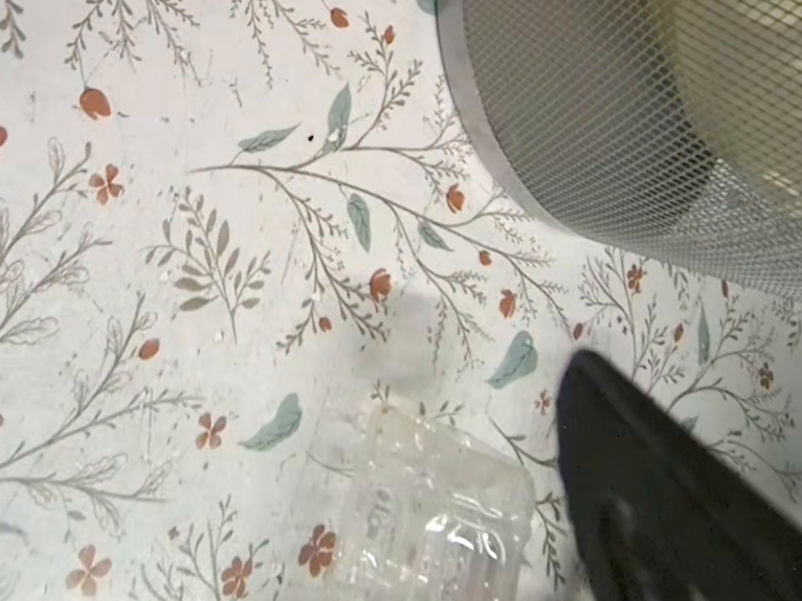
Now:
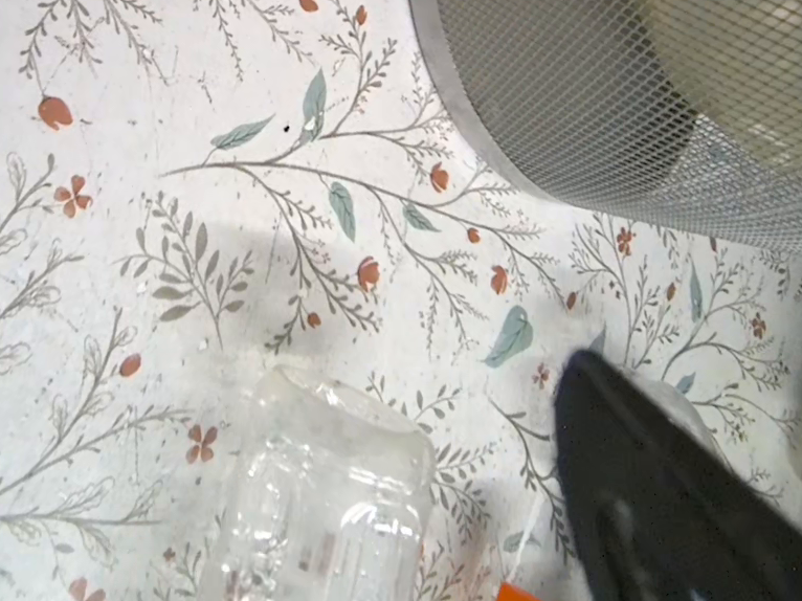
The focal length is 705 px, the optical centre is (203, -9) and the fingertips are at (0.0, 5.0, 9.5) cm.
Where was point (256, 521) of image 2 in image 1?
[257, 511]
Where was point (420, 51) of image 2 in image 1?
[444, 74]
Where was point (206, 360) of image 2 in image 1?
[220, 352]
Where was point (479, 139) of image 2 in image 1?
[496, 164]
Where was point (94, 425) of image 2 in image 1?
[112, 402]
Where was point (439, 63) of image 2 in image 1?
[462, 87]
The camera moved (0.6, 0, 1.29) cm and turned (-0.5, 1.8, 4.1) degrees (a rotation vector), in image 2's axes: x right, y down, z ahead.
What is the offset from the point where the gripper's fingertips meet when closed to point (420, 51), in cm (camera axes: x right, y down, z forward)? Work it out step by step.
In image 1: (444, 74)
Lens distortion: small
Corrected for the turn = (444, 74) rotated by (0.5, -1.8, -4.1) degrees = (424, 51)
Disparity in x = 424 - 420 = 4 px, too small to triangulate
Estimated depth ≈ 31.1 cm
Right of the camera = (x - centre x) × depth / focal length = (420 - 203) × 31.1 / 705 = 9.6 cm
Down from the camera = (y - centre y) × depth / focal length = (51 - (-9)) × 31.1 / 705 = 2.6 cm
From the fingertips = (right, down, depth) - fingertips = (9.6, 2.6, 31.1) - (0.0, 5.0, 9.5) = (9.6, -2.4, 21.6) cm
Between the fingers? no
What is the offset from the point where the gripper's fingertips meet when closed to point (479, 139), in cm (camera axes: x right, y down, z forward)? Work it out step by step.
In image 1: (496, 164)
Lens distortion: small
Corrected for the turn = (496, 164) rotated by (0.5, -1.8, -4.1) degrees = (481, 135)
Disparity in y = 135 - 139 = -4 px, too small to triangulate
Estimated depth ≈ 30.7 cm
Right of the camera ≈ 12.0 cm
Down from the camera ≈ 6.0 cm
From the fingertips = (right, down, depth) - fingertips = (12.0, 6.0, 30.7) - (0.0, 5.0, 9.5) = (12.0, 1.0, 21.2) cm
Between the fingers? no
